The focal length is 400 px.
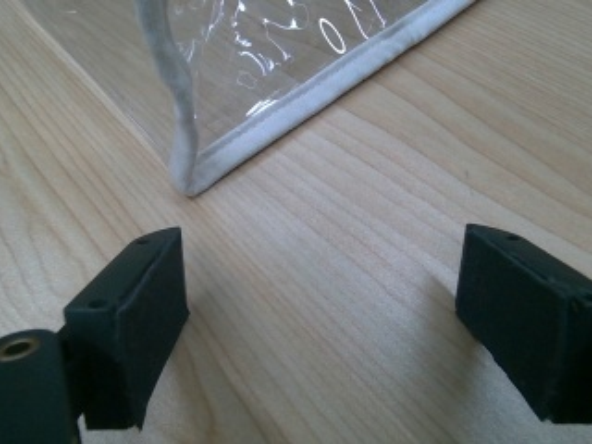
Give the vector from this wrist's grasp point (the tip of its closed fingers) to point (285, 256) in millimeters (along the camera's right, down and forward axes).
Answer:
(-9, 3, 0)

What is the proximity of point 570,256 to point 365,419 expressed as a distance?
0.075 m

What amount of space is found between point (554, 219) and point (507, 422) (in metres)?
0.061

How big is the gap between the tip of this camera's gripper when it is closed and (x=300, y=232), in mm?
8

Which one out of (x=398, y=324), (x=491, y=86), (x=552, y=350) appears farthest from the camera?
(x=491, y=86)

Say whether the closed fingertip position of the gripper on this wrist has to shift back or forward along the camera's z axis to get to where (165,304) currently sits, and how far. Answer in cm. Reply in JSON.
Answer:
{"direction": "back", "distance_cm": 3.5}

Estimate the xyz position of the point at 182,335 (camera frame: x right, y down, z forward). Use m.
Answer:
(-0.029, 0.029, 0.101)

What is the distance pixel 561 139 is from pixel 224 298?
12.2 centimetres

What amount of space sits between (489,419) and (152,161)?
0.383 feet

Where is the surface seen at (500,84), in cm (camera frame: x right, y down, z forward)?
(7.6, -5.1, 15.0)

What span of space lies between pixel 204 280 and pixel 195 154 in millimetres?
37

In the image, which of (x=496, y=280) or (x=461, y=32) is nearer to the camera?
(x=496, y=280)

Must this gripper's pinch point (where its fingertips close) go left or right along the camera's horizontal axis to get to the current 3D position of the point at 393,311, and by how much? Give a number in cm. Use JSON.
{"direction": "right", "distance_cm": 1.9}

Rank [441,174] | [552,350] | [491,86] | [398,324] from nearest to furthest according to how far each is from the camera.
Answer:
[552,350] < [398,324] < [441,174] < [491,86]

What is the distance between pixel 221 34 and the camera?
16.1 cm

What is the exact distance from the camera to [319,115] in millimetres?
140

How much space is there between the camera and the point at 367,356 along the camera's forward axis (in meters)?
0.100

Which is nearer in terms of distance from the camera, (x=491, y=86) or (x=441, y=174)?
(x=441, y=174)

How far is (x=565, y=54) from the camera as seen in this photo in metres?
0.159

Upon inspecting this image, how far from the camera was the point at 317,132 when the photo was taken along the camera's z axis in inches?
5.36

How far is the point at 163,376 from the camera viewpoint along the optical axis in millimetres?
96

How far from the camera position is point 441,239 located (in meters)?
0.116

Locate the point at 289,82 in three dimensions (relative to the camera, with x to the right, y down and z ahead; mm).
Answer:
(-2, -51, 147)

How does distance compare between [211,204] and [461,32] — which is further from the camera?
[461,32]

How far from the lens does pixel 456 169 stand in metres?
0.129

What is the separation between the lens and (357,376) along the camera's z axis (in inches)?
3.82

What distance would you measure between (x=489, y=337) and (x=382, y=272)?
0.036 metres
